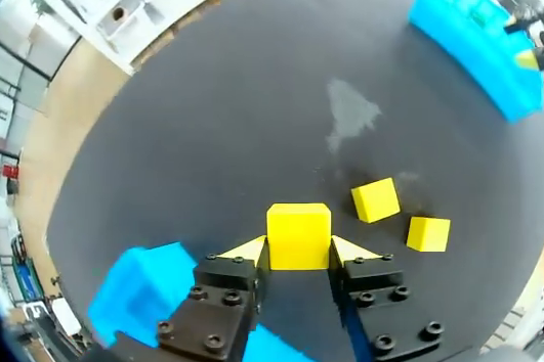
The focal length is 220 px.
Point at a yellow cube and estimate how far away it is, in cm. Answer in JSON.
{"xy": [299, 235], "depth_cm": 10.4}
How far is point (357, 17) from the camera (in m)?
0.232
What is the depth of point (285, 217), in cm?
10.4
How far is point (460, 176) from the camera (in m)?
0.192
